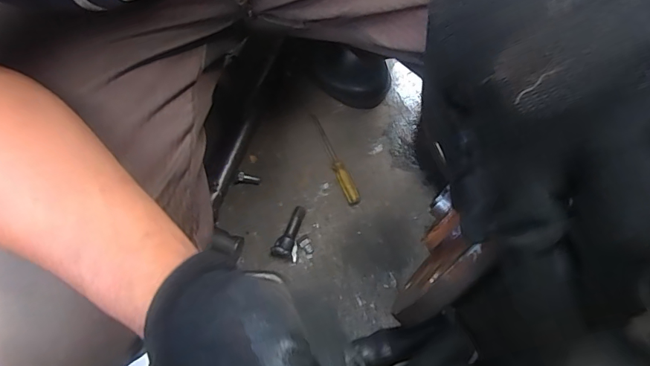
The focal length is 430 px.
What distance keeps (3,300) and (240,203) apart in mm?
355

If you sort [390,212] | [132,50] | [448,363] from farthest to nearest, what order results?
1. [390,212]
2. [132,50]
3. [448,363]

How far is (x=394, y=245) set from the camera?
613mm

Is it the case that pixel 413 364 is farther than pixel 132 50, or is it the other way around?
pixel 132 50

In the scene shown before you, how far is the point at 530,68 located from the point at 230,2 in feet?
1.002

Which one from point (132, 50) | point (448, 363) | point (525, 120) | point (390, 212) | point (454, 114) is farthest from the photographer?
point (390, 212)

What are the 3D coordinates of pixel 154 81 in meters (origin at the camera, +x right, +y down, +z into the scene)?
(-0.136, -0.081, 0.345)

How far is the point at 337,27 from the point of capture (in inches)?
15.03

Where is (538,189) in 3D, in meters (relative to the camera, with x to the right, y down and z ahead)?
(0.067, 0.002, 0.135)

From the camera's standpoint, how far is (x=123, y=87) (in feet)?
1.081

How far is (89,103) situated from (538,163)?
0.299 metres

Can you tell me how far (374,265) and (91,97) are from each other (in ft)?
1.378

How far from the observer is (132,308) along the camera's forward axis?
20.0cm

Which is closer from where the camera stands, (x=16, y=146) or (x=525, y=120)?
(x=525, y=120)

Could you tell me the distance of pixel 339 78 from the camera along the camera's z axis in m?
0.671

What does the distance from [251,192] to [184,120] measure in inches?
11.07

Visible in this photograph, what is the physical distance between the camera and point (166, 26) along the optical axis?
1.144ft

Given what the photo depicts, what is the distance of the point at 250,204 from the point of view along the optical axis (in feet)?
2.069

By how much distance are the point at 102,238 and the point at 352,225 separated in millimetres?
439

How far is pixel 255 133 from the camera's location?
2.122 ft

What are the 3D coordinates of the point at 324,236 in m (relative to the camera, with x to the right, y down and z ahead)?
(-0.001, 0.077, 0.619)

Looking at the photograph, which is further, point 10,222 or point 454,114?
point 10,222

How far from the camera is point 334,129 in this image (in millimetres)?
672
